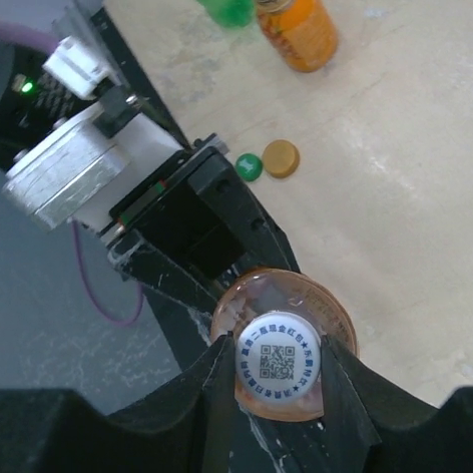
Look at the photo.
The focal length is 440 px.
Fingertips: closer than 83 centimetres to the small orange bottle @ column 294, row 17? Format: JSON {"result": true}
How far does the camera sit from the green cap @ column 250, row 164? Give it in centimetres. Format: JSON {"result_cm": 47.8}
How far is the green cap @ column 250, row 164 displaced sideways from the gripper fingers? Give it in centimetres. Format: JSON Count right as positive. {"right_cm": -3.2}
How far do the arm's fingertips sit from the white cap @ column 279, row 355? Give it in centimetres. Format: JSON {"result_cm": 1.4}
